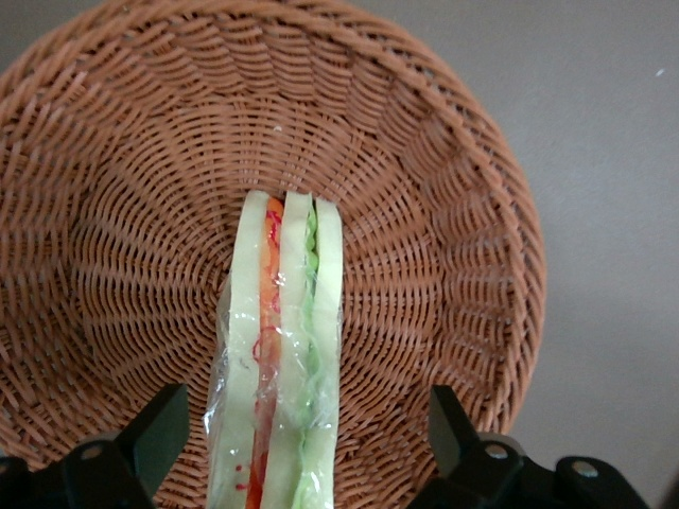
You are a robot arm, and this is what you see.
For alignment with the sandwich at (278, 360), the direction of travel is left.
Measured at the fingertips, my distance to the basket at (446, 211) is 117 mm.
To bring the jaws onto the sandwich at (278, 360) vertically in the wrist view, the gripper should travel 11 mm up.
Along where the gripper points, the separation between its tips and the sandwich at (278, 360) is 6 mm.
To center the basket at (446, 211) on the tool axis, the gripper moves 68 mm right and 68 mm up.
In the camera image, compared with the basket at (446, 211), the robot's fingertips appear lower.
